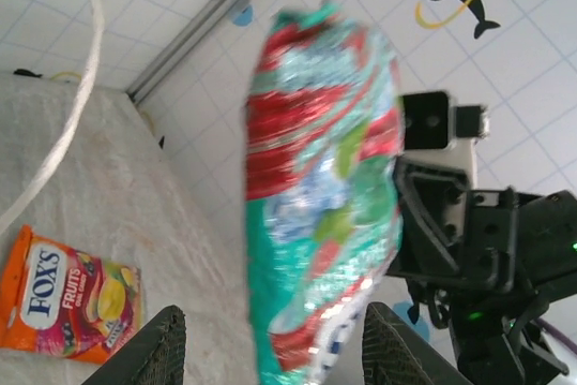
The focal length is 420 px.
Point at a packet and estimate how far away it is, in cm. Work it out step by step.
Location: (69, 302)
Edges: (49, 354), (88, 254)
Size in the image = sqrt((88 - 49)^2 + (354 - 254)^2) = 107 px
True size: about 11.5 cm
Distance from the camera = focal length * true size / size in the image = 420 * 11.5 / 107 = 45.1 cm
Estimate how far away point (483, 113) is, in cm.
28.1
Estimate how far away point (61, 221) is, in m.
0.521
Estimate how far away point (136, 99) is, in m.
0.873
